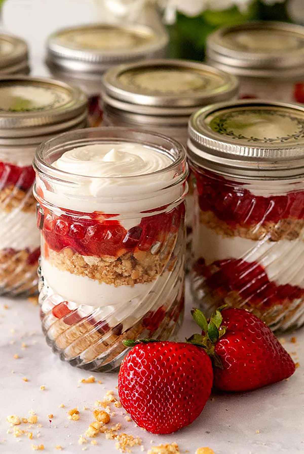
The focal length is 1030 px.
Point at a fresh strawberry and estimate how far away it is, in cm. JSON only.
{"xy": [242, 350], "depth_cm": 44.8}
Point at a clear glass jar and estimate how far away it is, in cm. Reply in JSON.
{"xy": [110, 251], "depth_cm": 45.1}
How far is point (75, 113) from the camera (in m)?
0.526
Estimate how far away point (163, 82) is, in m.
0.582
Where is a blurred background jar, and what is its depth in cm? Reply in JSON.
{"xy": [163, 99], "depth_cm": 53.9}
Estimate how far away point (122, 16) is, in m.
0.711
